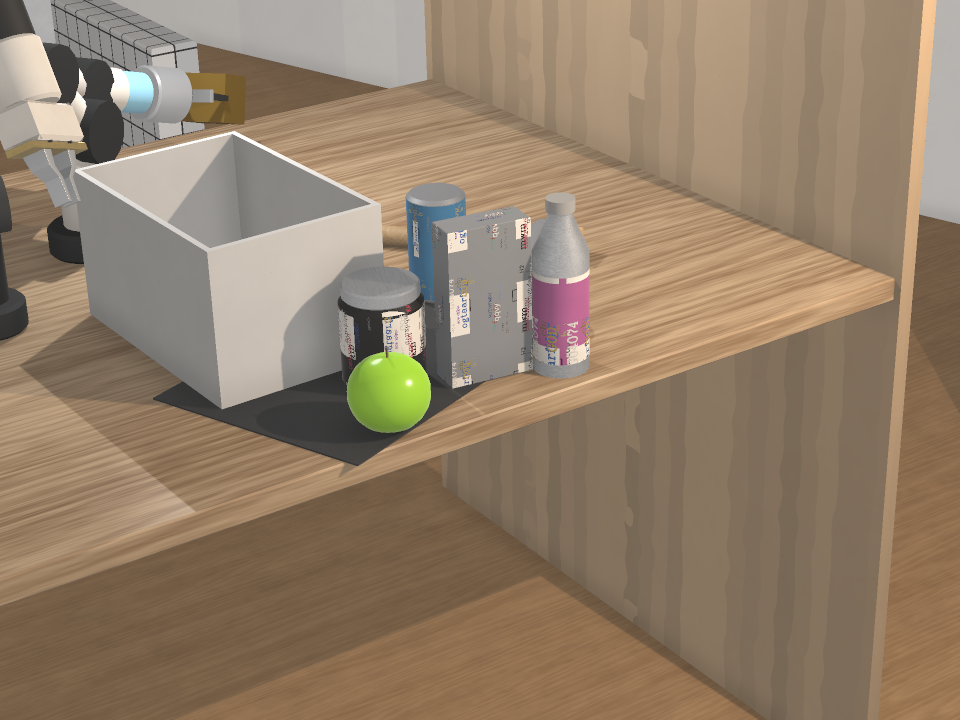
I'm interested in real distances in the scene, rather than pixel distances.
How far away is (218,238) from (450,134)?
566 millimetres

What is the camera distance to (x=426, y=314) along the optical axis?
2.090 m

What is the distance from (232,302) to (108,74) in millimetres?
600

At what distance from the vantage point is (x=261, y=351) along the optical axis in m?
1.898

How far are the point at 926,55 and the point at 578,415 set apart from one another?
91.6 centimetres

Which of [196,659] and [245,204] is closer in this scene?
[245,204]

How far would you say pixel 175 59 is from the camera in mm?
3429

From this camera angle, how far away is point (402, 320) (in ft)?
6.151

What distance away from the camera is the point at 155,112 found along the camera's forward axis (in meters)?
2.404

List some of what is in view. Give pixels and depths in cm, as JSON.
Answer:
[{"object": "block", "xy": [218, 108], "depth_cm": 247.1}, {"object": "jar", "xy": [380, 316], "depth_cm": 186.7}]

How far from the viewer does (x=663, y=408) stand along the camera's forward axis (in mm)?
2600

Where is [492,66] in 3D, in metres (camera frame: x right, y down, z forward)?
(0.018, -0.423, 2.730)

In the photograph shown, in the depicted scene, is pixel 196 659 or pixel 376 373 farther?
pixel 196 659

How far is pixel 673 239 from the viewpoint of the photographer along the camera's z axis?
227.4cm

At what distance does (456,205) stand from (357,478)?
15.67 inches

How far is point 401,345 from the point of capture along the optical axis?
1.885 m

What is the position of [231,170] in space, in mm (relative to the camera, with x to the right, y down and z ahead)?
(-282, -215, 2152)

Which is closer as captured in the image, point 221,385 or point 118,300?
point 221,385
